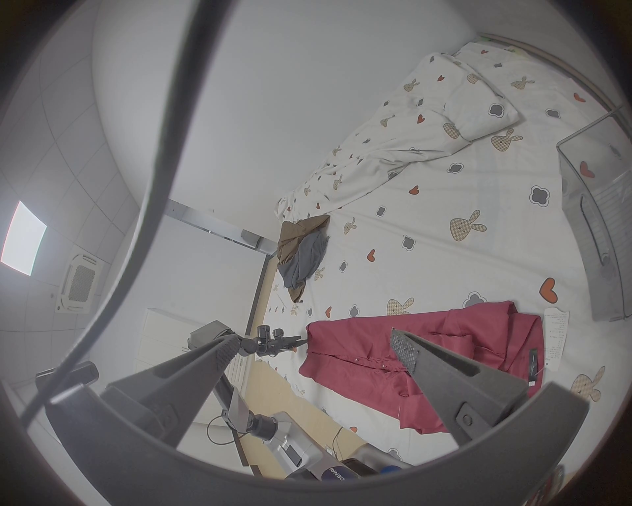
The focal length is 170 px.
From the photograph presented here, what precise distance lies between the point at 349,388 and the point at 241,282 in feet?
10.681

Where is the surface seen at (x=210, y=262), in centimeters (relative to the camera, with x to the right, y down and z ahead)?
(-207.4, 19.2, 304.7)

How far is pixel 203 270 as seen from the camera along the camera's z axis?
2.936 m

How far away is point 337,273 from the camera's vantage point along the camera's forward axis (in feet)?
2.225

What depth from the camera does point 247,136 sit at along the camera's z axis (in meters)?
1.068

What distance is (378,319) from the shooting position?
41.9 cm

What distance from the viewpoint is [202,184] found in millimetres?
1638

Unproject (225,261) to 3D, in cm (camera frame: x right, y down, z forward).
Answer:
(-181.2, 16.9, 320.0)

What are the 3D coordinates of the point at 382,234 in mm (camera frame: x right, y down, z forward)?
(221, -62, 536)

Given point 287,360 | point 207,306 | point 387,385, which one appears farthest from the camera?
point 207,306

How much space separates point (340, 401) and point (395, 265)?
0.430 meters

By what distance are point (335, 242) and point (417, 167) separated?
0.454 meters

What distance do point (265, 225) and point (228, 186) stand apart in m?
0.728

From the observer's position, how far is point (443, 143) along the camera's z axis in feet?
1.162

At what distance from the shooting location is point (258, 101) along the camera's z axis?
818 mm

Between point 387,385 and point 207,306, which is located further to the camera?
point 207,306

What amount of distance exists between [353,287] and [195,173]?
1.929 meters

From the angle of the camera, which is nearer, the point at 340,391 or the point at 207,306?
the point at 340,391

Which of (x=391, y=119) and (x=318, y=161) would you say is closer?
(x=391, y=119)

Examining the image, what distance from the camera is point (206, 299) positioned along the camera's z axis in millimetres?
2813

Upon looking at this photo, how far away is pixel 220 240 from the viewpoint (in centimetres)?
327.4

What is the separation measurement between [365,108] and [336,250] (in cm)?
82.4

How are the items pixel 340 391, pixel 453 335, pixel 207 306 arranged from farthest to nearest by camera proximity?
pixel 207 306
pixel 340 391
pixel 453 335
